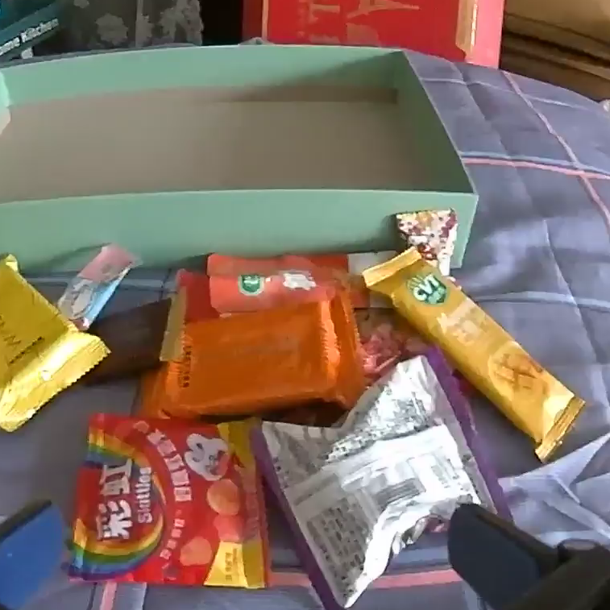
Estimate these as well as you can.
A list of the two items meant to run from right to left was accidentally written left to right. Which item heads that mistaken list, the orange packet at pixel (x=287, y=355) or the yellow-green packet at pixel (x=430, y=300)? the orange packet
Splitting the image down the middle, would the right piece hold more or less of the yellow-green packet at pixel (x=430, y=300) than the left piece? more
